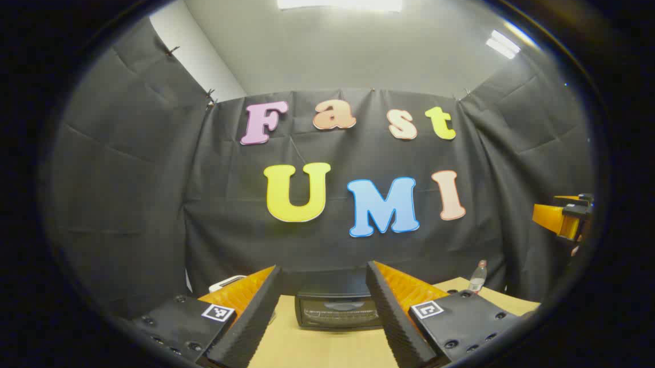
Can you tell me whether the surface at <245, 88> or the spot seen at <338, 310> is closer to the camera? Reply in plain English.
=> I'd say the spot seen at <338, 310>.
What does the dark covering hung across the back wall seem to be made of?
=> It seems to be made of fabric.
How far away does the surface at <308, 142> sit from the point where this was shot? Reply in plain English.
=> Depth: 1021 millimeters.
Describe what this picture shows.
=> A fisheye view over a two-fingered gripper shows a light tabletop with a dark boxy object on it, in front of black drapes bearing colorful letters.
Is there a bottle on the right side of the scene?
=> Yes, there is.
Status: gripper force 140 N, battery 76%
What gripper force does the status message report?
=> The reported gripper force is 140 N.
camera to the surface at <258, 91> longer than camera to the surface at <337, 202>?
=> yes
